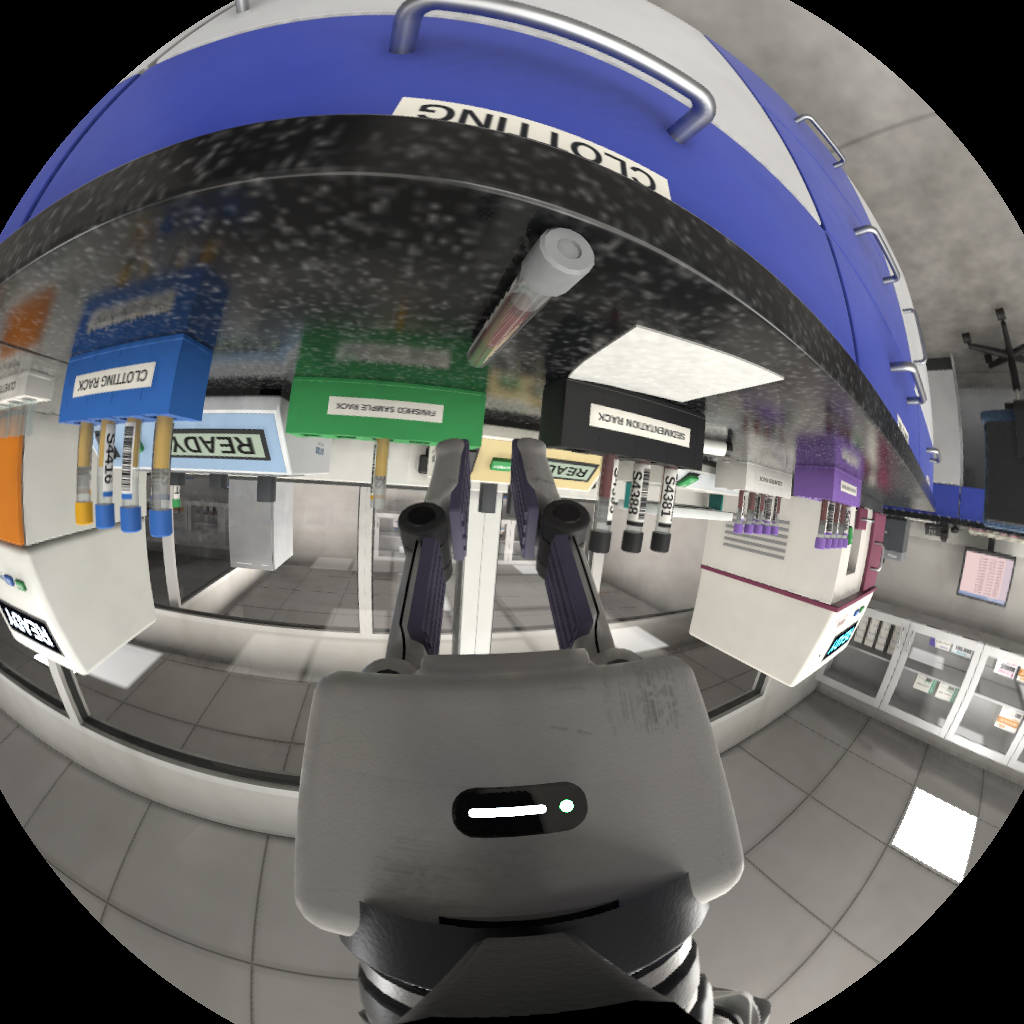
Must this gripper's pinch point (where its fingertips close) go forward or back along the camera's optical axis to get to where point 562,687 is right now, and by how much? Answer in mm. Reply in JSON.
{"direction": "back", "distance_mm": 84}

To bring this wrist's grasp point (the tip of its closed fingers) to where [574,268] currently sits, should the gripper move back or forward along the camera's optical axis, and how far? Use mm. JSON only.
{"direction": "back", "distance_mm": 63}

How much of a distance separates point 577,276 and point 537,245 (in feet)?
0.043

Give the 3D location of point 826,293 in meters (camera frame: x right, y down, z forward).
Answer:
(0.220, -0.153, 0.140)

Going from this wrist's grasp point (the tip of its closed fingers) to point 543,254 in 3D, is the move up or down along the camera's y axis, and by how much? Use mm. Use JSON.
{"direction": "up", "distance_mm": 53}

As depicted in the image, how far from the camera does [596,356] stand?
163 millimetres

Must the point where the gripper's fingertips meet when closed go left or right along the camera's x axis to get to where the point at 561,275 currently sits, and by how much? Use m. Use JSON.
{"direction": "right", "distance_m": 0.020}

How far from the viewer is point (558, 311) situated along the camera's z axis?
0.123m

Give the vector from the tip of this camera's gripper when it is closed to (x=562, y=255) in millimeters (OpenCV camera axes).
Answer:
(21, -53, -65)

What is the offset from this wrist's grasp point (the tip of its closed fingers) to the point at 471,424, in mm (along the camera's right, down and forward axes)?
(-24, -58, 133)

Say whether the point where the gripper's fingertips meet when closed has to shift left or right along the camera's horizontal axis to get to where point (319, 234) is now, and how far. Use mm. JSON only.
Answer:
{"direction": "left", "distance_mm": 48}

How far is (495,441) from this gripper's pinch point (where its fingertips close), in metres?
0.264

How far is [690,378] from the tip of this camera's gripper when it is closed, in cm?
13.0

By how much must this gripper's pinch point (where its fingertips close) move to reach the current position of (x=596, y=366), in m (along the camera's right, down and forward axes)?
(0.054, -0.069, 0.042)

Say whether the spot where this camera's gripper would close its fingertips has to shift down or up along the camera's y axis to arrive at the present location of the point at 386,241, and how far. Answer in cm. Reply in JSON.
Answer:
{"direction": "up", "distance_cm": 6.9}

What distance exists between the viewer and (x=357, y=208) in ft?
0.200

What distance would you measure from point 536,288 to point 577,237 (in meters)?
0.019

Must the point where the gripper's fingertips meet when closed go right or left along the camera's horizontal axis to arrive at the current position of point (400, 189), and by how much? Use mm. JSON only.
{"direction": "left", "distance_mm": 19}

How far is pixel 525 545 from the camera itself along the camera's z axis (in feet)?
0.387

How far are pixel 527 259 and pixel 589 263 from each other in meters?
0.017
